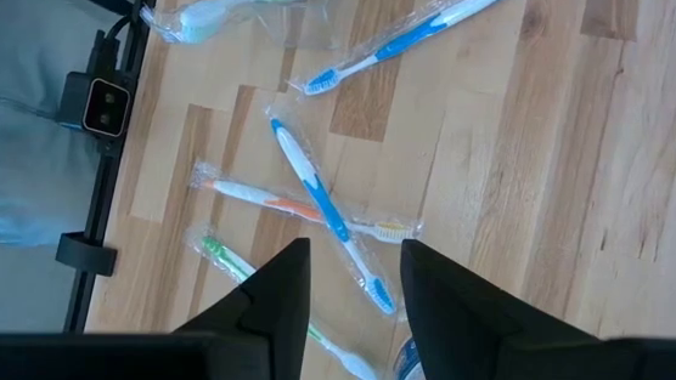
Need the vertical delta between the gripper's pointing axis and the blue handle at pixel (424, 29) in end-effector coordinates. In metres, please.
Up: 0.064 m.
Sideways move to line up with the blue toothbrush at pixel (373, 287), please. In metres, please.
Right: 0.034 m.
Along the direction of approach, how far does the blue toothbrush at pixel (373, 287) lie ahead of the tips in metres?
0.177 m.
In which lateral direction, left or right, does the blue handle at pixel (424, 29) sit relative to the gripper?
Right.
